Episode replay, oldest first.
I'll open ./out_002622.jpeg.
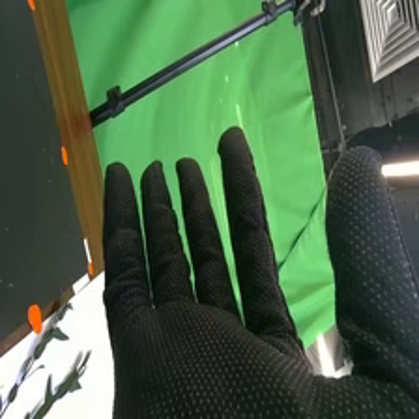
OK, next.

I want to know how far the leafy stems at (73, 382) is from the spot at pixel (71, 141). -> Best guess: 8.7 in.
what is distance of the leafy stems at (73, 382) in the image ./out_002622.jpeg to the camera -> Estimated at 10.2 in.
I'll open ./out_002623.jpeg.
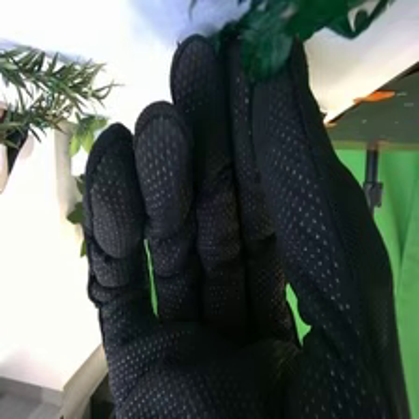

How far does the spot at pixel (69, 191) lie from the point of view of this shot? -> The camera is 112.1 in from the spot at pixel (69, 191).
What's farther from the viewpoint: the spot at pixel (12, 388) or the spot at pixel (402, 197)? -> The spot at pixel (12, 388), I'd say.
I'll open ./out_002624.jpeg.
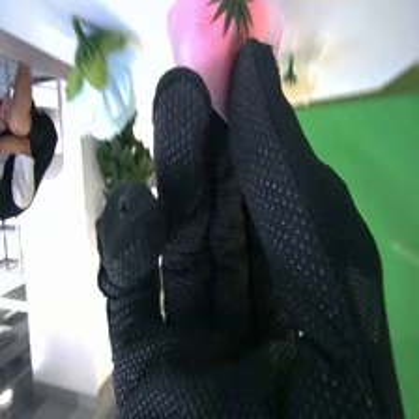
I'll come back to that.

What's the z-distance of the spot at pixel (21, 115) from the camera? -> 58.2 in or so.
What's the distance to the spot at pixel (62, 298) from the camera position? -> Somewhere near 109.3 in.
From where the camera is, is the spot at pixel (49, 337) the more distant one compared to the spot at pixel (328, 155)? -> yes
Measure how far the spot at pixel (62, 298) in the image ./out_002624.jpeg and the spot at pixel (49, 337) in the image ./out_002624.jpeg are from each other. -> That's roughly 15.0 in.
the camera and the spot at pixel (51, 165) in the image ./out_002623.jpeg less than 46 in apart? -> no
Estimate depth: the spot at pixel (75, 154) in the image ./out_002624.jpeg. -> I'd say 104.4 in.
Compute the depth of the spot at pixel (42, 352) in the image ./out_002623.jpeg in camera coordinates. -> Roughly 106.0 in.
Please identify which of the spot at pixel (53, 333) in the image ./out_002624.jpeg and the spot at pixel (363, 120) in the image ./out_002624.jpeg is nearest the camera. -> The spot at pixel (363, 120) in the image ./out_002624.jpeg is closest.
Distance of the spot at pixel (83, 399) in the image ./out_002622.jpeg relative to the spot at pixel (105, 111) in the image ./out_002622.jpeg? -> 13.6 in or so.
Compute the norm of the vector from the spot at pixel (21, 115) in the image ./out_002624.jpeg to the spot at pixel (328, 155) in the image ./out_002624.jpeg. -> About 78.6 in apart.
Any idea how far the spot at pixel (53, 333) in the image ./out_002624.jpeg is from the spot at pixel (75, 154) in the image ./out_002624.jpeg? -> roughly 55.4 in
